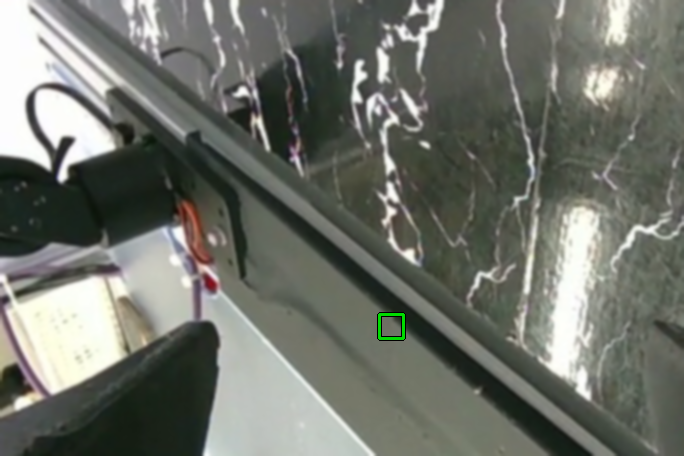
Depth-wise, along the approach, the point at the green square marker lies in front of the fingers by 13.2 cm.
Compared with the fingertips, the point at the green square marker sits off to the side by 2.1 cm left.
